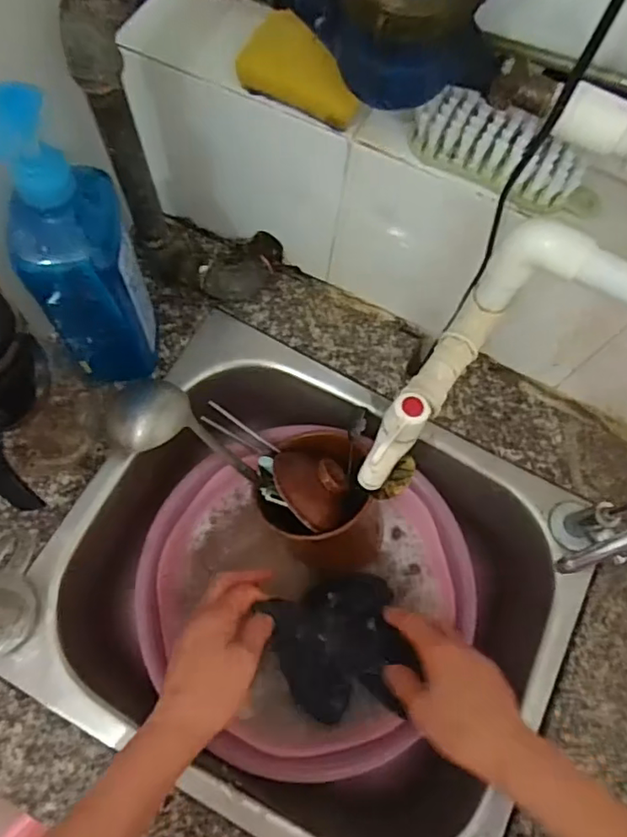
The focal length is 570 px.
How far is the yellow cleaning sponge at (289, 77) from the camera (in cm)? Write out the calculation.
Edge pixels: (248, 37), (360, 112)
True size parallel to the image plane ≈ 9.8 cm
Size in pixels = √((360 - 248)² + (112 - 37)²) = 135 px
Distance from the camera = focal length × true size / size in pixels = 570 × 9.8 / 135 = 41.4 cm
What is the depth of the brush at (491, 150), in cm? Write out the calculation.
Edge pixels: (415, 110), (596, 198)
True size parallel to the image plane ≈ 14.2 cm
Size in pixels = √((596 - 415)² + (198 - 110)²) = 201 px
Distance from the camera = focal length × true size / size in pixels = 570 × 14.2 / 201 = 40.3 cm
